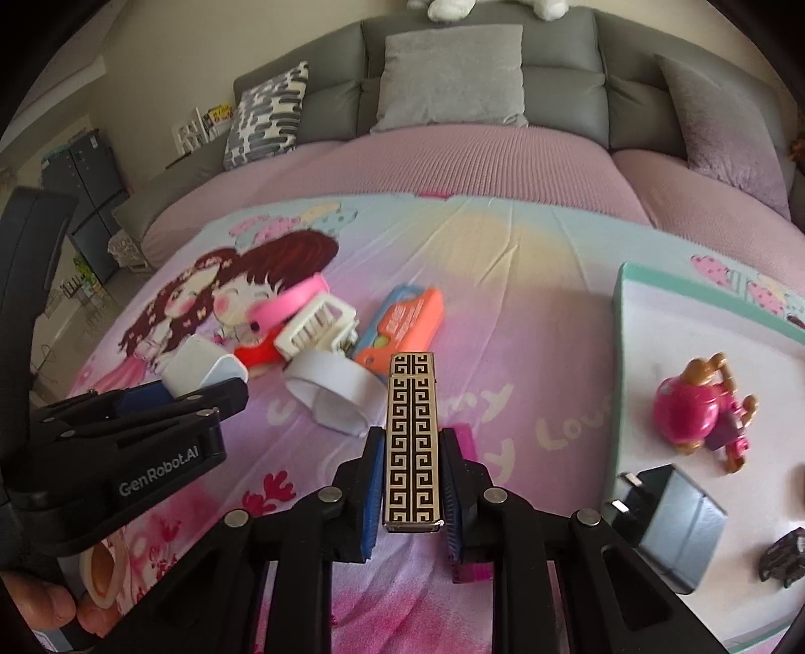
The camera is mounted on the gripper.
What does the gold patterned lighter measure across, in inches?
Approximately 0.7 in.
How far into the scene is the gold patterned lighter, counting from the camera, in inches?
Approximately 3.6 in.
